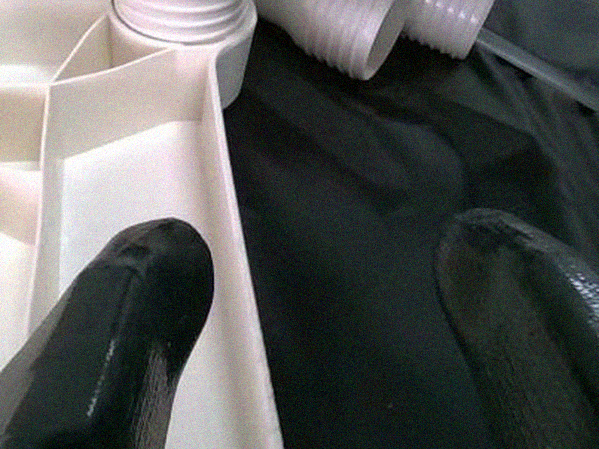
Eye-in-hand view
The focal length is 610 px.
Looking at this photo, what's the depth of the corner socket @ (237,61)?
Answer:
24.8 cm
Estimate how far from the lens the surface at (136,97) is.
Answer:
22.6 cm
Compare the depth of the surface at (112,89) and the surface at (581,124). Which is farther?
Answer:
the surface at (581,124)
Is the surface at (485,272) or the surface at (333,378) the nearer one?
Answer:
the surface at (485,272)
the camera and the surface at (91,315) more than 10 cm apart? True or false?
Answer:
false
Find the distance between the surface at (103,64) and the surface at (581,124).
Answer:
24.3 cm
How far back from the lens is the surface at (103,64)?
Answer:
23.6 cm
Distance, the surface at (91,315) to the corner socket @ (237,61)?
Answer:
19.7 cm
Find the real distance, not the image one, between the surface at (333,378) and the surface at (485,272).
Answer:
11.5 cm
